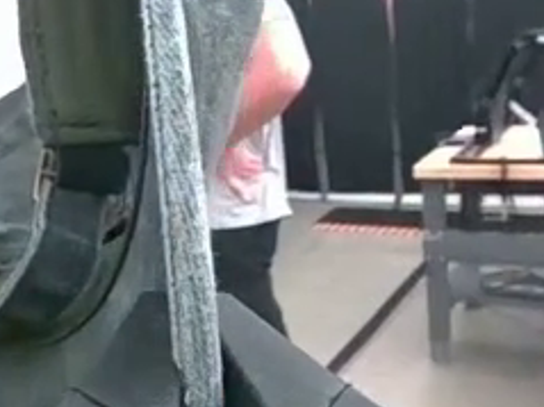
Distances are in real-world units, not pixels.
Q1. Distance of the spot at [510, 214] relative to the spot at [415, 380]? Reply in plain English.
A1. It comes to 0.86 m.

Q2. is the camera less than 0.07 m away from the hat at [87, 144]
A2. no

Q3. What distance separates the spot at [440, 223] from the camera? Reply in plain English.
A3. The camera is 3.07 m from the spot at [440, 223].

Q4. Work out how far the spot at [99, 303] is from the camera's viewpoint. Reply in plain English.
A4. Somewhere near 0.15 m.

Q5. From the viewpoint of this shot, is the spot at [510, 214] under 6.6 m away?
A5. yes

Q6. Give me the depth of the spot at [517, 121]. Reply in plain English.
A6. Its depth is about 3.41 m.

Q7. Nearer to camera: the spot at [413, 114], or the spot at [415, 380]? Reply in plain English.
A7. The spot at [415, 380] is in front.

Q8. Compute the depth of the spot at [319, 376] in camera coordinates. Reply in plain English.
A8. The spot at [319, 376] sits about 0.08 m away.

